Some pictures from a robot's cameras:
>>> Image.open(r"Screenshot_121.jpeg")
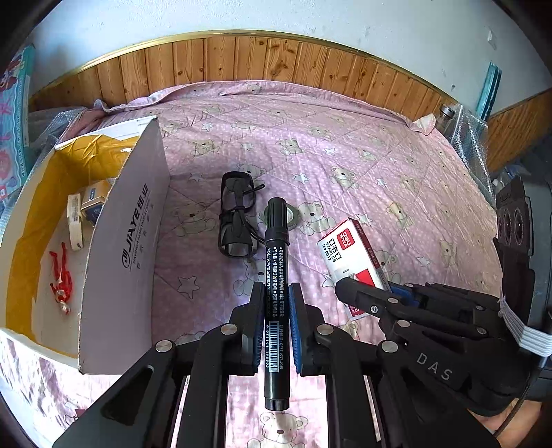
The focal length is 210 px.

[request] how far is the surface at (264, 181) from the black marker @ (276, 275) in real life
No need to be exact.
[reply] 25 cm
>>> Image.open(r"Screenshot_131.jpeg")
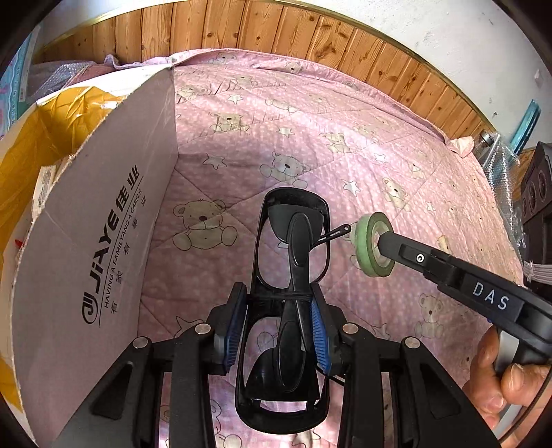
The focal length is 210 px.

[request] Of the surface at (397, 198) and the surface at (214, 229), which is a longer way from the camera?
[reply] The surface at (397, 198)
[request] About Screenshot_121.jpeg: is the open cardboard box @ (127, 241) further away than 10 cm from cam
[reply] Yep
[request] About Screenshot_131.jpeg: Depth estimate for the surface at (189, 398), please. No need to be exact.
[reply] 4 cm
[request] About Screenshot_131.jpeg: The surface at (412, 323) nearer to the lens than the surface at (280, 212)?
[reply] Nope
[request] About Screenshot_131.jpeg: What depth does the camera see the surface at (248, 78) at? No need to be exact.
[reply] 37 cm
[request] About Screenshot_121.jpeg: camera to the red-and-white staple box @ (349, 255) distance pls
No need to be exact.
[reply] 15 cm
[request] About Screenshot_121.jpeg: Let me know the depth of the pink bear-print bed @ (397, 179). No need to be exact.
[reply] 41 cm
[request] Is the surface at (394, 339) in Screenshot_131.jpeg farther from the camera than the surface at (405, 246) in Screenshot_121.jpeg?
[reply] Nope
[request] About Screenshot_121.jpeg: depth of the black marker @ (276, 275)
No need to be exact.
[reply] 12 cm
